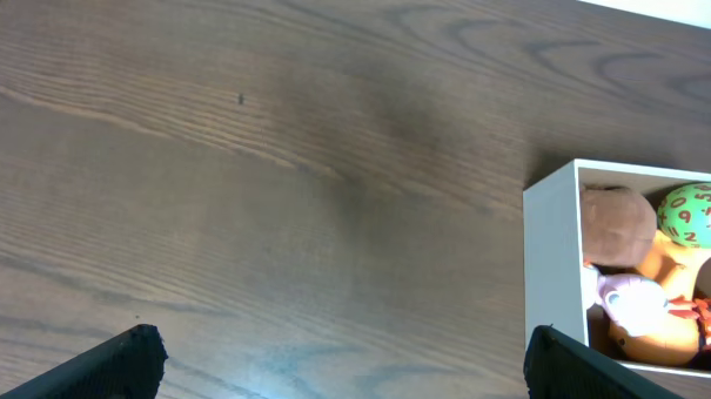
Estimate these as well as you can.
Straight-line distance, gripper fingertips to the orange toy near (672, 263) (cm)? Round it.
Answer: It measures 45 centimetres.
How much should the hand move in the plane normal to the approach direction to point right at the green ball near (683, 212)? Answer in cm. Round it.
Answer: It's 34 centimetres right and 9 centimetres down.
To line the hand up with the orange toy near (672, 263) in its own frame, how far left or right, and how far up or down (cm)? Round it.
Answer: Move 34 centimetres right and 14 centimetres down.
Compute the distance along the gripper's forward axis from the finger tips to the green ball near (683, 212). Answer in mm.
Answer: About 259 millimetres along the axis.
